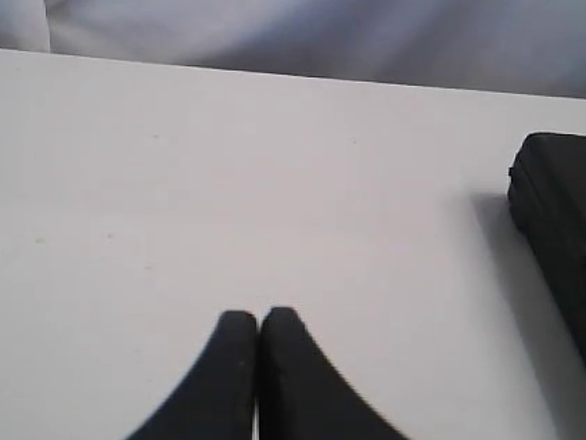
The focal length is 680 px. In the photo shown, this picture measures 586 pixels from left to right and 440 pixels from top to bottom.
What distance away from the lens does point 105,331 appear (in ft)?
1.189

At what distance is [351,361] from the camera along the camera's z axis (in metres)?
0.363

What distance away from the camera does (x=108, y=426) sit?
315 mm

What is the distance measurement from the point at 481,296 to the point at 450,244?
0.050m

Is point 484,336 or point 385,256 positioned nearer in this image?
point 484,336

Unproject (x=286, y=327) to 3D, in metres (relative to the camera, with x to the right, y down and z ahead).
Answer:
(-0.001, 0.017, 0.109)

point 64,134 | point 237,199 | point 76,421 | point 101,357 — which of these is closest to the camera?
point 76,421

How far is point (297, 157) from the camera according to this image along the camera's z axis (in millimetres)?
528

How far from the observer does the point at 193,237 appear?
43.5 centimetres

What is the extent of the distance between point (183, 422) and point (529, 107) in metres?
0.615

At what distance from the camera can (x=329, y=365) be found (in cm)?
9.5

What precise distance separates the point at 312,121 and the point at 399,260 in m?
0.187

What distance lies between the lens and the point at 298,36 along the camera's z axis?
838 millimetres

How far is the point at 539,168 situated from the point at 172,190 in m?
0.243

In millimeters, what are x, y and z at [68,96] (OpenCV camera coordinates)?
(-193, -107, 575)

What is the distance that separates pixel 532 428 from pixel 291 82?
39.3 cm

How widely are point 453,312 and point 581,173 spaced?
0.119m

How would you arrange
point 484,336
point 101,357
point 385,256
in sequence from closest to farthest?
point 101,357 → point 484,336 → point 385,256

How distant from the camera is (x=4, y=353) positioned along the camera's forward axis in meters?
0.343

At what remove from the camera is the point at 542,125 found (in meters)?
0.610

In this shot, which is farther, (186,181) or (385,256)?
(186,181)

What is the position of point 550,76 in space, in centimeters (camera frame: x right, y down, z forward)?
(32.6, -18.2, 88.8)

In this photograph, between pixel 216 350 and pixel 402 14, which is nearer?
pixel 216 350
